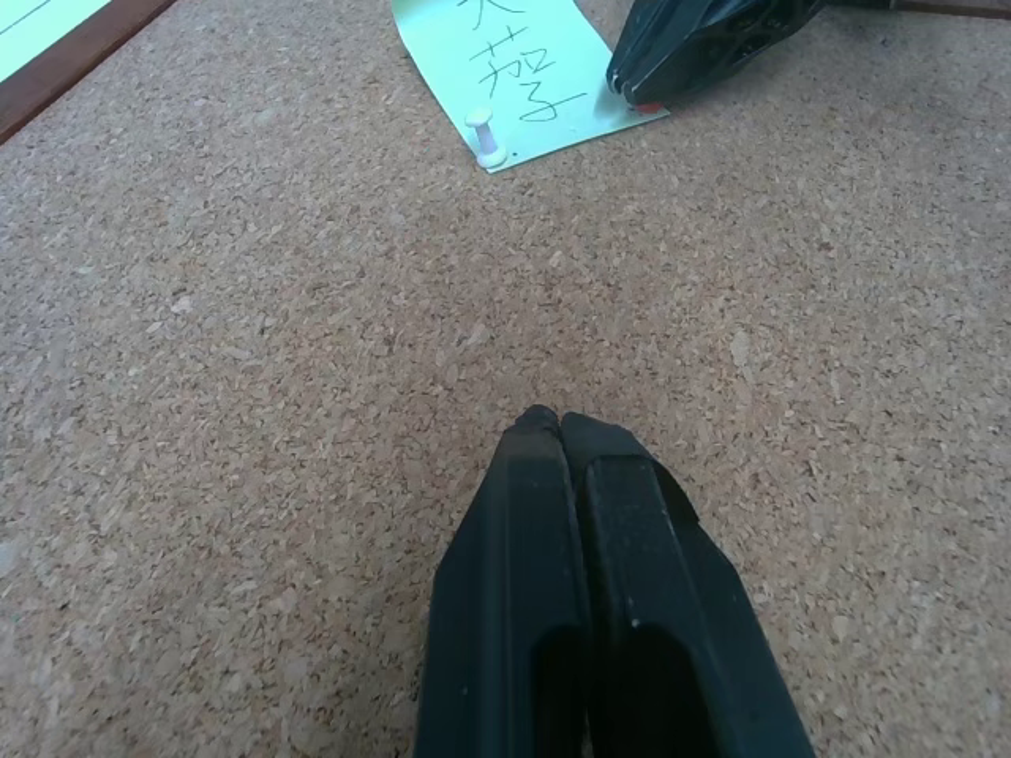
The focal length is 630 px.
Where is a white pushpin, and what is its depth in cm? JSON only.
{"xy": [493, 153], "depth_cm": 14.9}
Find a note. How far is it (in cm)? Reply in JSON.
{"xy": [528, 59], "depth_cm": 17.5}
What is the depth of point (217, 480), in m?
0.104
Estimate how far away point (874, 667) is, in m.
0.085
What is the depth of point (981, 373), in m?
0.111
